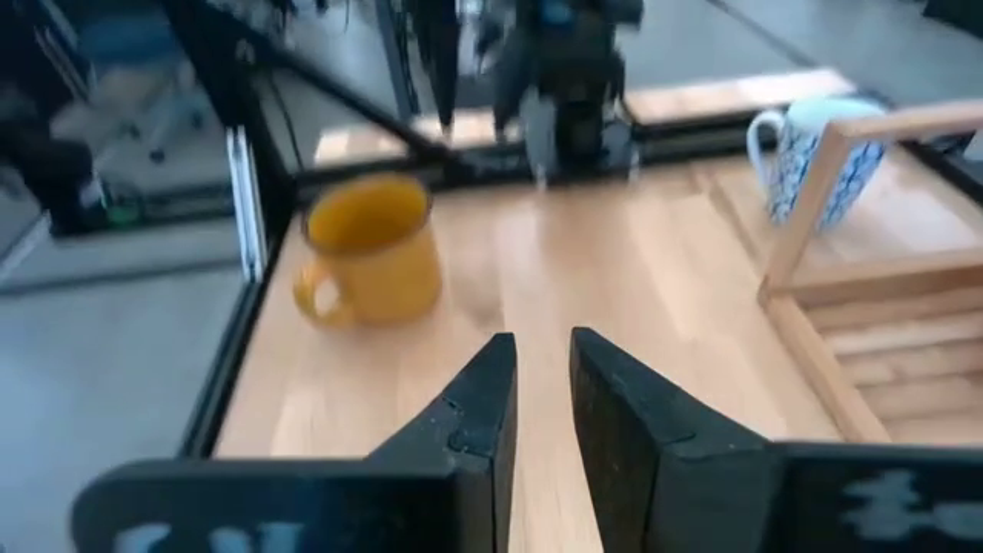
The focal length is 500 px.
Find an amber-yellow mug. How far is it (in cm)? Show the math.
Position in the image: (366, 223)
Edges: (367, 177), (367, 323)
Apparent size = 323 - 177 = 146 px
Physical size ≈ 13.6 cm
Depth = focal length × physical size / apparent size = 500 × 13.6 / 146 = 46.6 cm
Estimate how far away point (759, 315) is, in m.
0.427
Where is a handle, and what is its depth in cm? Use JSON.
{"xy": [770, 117], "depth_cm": 50.9}
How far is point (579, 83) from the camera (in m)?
0.508
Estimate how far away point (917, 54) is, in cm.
249.2
